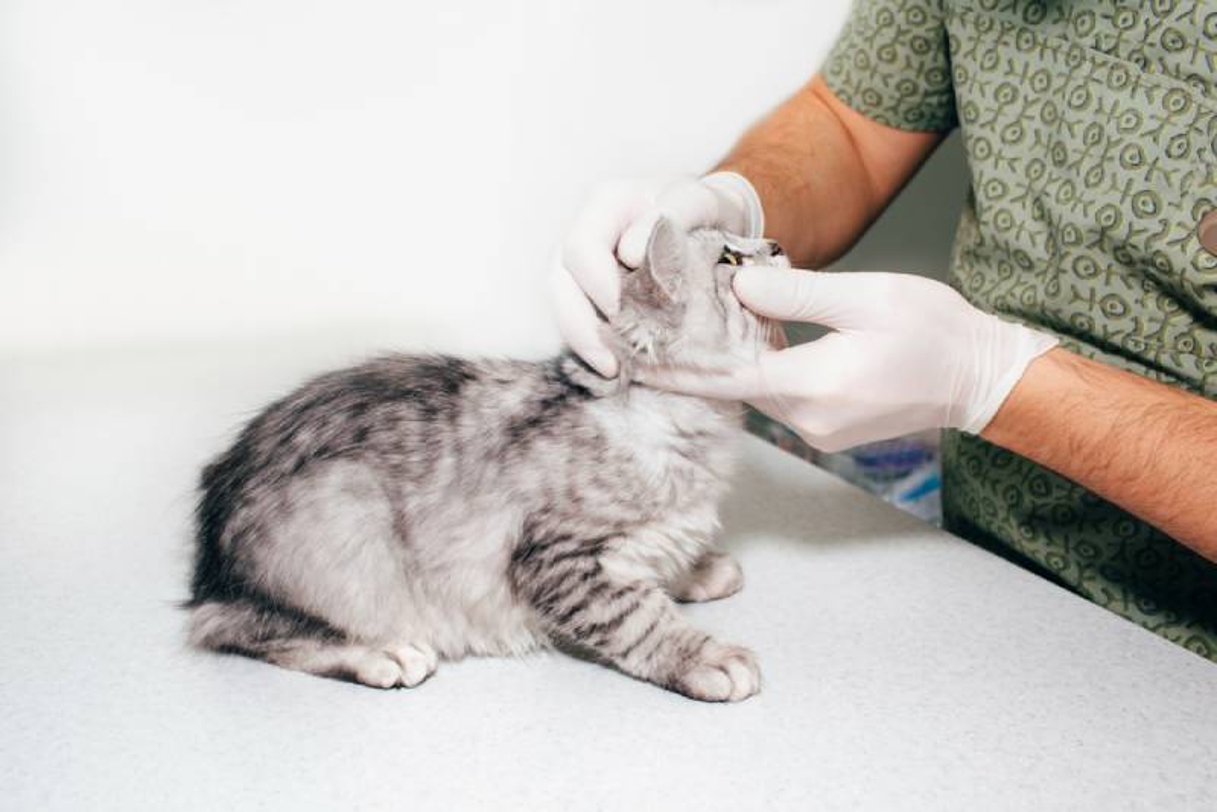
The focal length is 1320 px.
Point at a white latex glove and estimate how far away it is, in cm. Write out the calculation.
Position in the image: (870, 356)
Edge pixels: (645, 374), (1047, 350)
Size in pixels = √((1047 − 645)² + (374 − 350)²) = 403 px
Actual size ≈ 20.8 cm
Distance from the camera = focal length × actual size / size in pixels = 1320 × 20.8 / 403 = 68.1 cm
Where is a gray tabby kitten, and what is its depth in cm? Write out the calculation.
Position in the image: (495, 504)
Edge pixels: (189, 604), (737, 426)
Size in pixels = √((737 − 189)² + (604 − 426)²) = 576 px
Actual size ≈ 29.2 cm
Distance from the camera = focal length × actual size / size in pixels = 1320 × 29.2 / 576 = 66.9 cm
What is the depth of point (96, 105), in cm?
84.7
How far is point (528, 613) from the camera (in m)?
0.667
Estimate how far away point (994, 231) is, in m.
0.777
